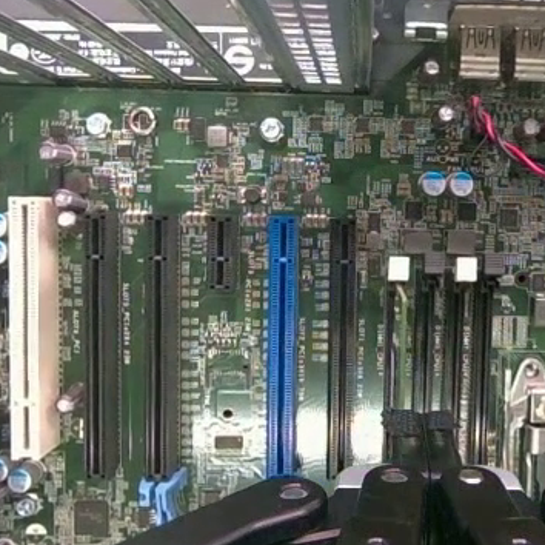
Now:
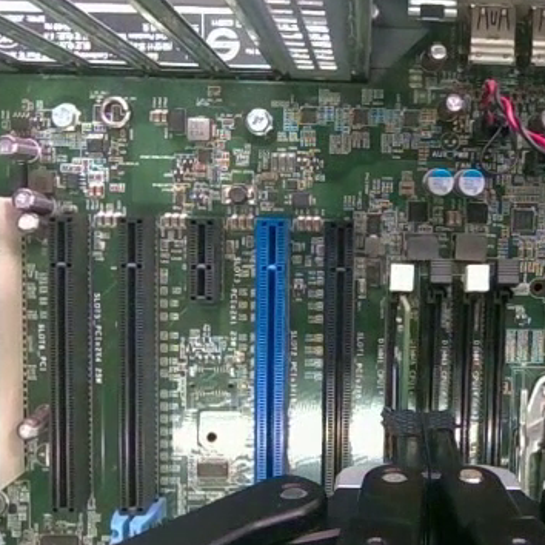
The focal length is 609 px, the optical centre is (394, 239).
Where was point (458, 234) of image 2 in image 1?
[449, 231]
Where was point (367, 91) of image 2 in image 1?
[368, 102]
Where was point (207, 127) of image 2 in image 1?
[224, 134]
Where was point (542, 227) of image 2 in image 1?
[526, 224]
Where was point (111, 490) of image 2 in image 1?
[138, 460]
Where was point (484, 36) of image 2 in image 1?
[472, 54]
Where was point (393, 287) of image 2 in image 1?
[391, 277]
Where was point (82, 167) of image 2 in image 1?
[112, 170]
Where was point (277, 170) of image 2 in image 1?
[288, 173]
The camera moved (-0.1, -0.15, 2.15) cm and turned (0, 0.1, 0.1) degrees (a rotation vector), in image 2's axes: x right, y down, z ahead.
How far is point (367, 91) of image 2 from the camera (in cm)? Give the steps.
In image 1: (368, 102)
Lens distortion: small
Corrected for the turn = (368, 102) rotated by (0, -0.1, -0.1) degrees = (367, 102)
Shift in y = 102 - 91 = 11 px
Pixels from centre = 102 - 239 = -137 px
Depth = (focal length * move down - pixels from centre * move ahead) / shift = (609 * (-0.15) - (-137) * 2.15) / 11 = (-91.35 - (-294.55)) / 11 = 203.2 / 11 = 18.5 cm
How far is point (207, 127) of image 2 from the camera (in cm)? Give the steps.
In image 1: (224, 134)
Lens distortion: small
Corrected for the turn = (224, 134) rotated by (0, -0.1, -0.1) degrees = (223, 134)
Shift in x = 223 - 207 = 16 px
Pixels from centre = 223 - 394 = -171 px
Depth = (focal length * move right - pixels from centre * move ahead) / shift = (609 * (-0.1) - (-171) * 2.15) / 16 = (-60.9 - (-367.65)) / 16 = 306.75 / 16 = 19.2 cm
